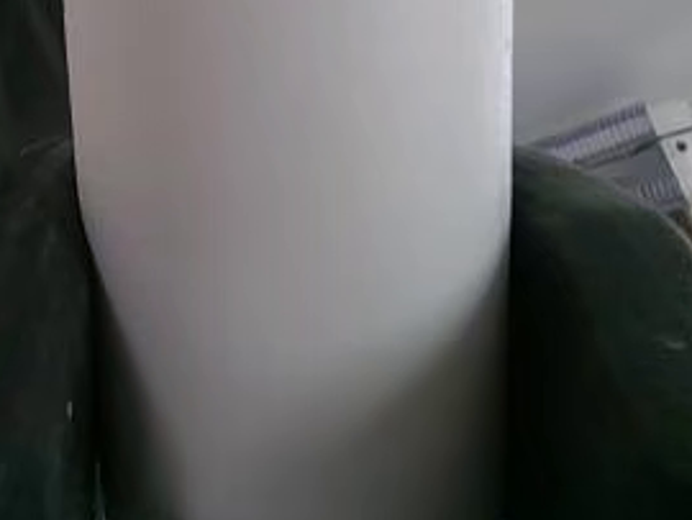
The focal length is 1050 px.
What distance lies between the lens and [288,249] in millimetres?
67

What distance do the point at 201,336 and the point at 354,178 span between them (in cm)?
1.5

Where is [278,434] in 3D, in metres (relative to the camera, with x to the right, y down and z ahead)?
(-0.005, 0.011, 0.070)

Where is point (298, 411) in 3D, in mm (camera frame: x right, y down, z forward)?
(-3, 10, 70)

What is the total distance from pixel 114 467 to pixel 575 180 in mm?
40

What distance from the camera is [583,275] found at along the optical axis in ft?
0.232

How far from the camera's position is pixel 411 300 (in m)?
0.070

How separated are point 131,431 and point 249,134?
24mm

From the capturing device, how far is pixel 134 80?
67 millimetres

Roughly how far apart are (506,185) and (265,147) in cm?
1.9

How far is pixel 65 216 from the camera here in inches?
2.93

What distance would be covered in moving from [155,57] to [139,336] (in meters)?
0.020

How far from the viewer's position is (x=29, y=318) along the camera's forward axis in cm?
6.5

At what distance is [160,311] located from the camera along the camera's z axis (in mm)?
70

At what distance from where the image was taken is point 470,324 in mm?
73

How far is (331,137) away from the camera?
66 millimetres

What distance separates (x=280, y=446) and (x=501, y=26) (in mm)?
33

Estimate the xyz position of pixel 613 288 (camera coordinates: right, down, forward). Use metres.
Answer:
(0.017, 0.002, 0.069)
